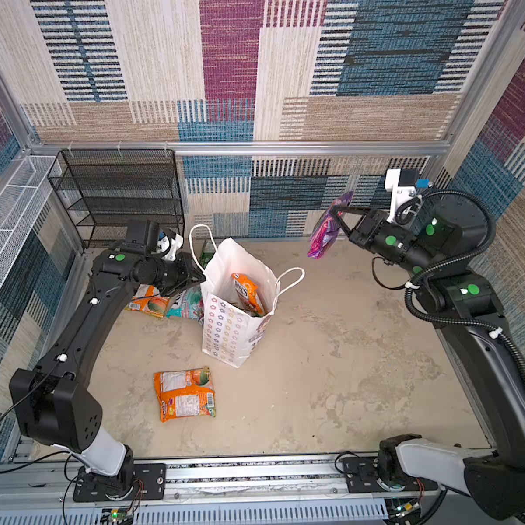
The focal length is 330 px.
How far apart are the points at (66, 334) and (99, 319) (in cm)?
4.8
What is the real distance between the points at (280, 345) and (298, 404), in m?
0.176
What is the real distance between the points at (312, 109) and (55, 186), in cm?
73.3
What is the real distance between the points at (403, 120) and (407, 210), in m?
0.554
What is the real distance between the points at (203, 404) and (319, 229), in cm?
51.5
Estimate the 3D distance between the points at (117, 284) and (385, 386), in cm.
75.8
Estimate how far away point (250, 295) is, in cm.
88.6
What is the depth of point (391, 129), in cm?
96.8
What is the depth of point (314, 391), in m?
0.886
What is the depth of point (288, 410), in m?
0.854
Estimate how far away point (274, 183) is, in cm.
110.8
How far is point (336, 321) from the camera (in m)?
1.026
